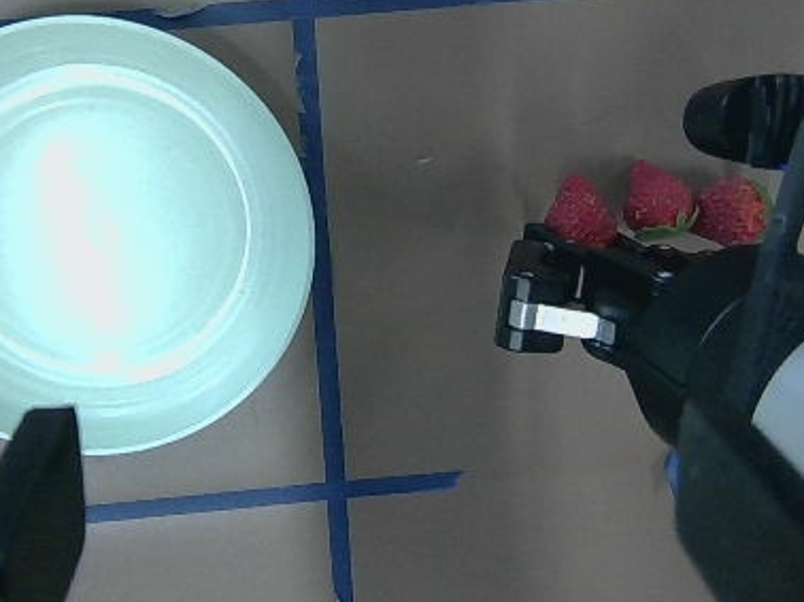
Q1. Tell me if the berry located at (x=660, y=203) would slide into a 0.05 m opening without touching the sides.
A1. Yes.

